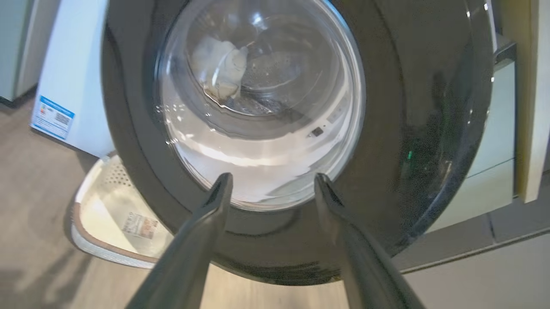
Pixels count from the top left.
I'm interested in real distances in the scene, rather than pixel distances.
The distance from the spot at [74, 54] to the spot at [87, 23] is 2.6 inches.
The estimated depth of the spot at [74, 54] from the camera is 12.9 inches.
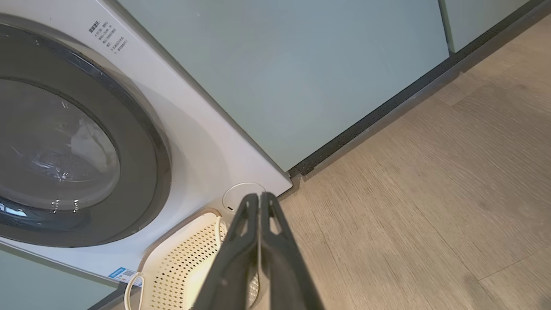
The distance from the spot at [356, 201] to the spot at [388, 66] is 10.8 inches.
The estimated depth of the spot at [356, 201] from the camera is 22.0 inches.
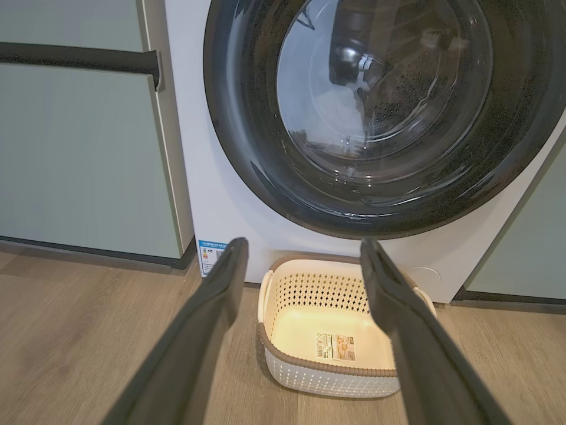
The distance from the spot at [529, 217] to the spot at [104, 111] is 29.2 inches.
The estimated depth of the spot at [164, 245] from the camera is 25.1 inches.
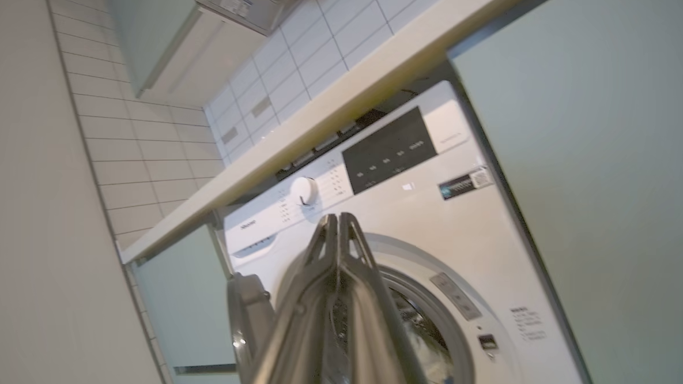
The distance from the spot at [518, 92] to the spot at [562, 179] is 4.5 inches.
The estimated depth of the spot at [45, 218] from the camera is 32.5 inches.
